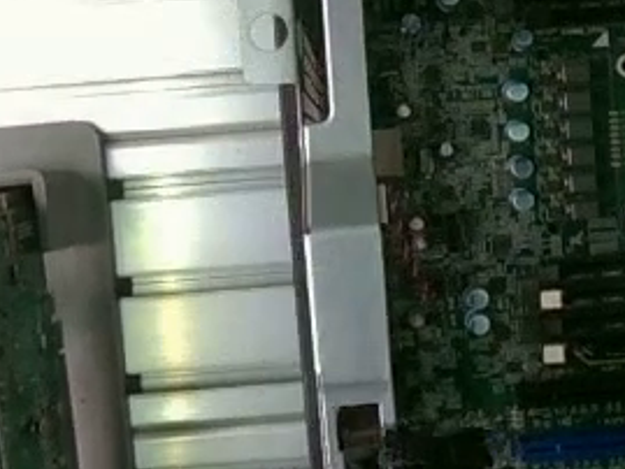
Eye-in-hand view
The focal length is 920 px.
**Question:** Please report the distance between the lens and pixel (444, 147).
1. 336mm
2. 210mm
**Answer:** 1. 336mm

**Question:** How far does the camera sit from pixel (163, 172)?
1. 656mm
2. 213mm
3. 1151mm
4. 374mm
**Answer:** 4. 374mm

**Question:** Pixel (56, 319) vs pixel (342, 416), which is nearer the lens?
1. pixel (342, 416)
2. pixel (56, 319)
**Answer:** 1. pixel (342, 416)

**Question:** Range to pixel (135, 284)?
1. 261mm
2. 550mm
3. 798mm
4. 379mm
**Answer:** 4. 379mm

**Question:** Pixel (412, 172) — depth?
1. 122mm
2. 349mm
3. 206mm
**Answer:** 2. 349mm

